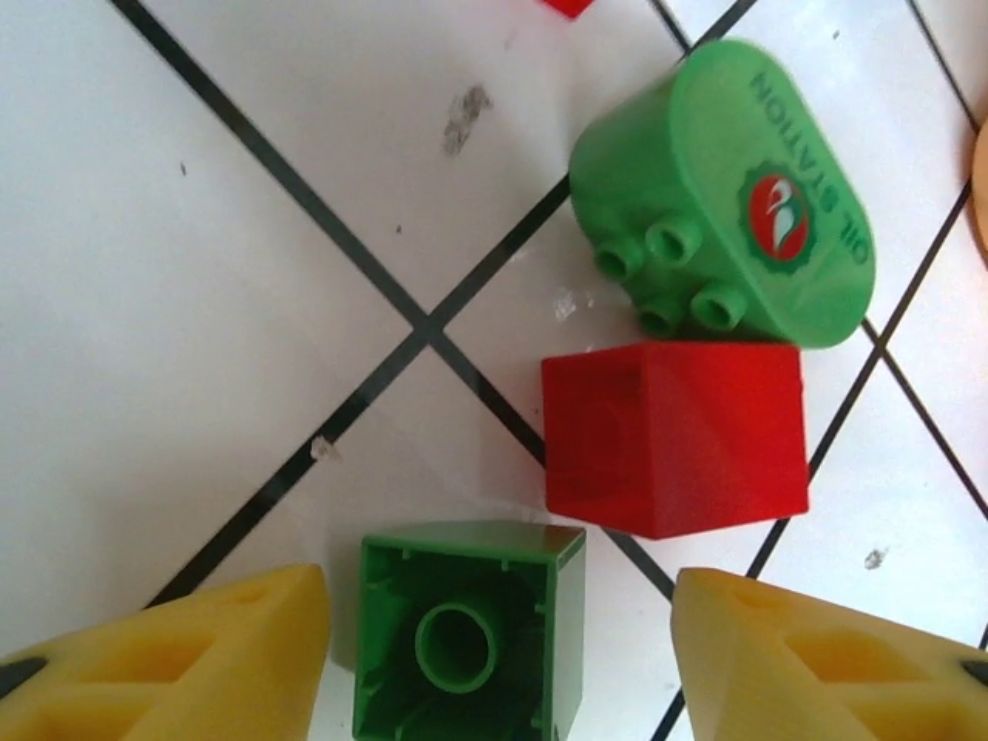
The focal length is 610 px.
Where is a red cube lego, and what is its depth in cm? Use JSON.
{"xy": [675, 437], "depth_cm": 9.9}
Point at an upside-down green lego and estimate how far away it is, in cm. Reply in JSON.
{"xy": [460, 646], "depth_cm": 9.3}
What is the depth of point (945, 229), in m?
0.198
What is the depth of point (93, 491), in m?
0.089
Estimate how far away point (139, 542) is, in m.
0.091
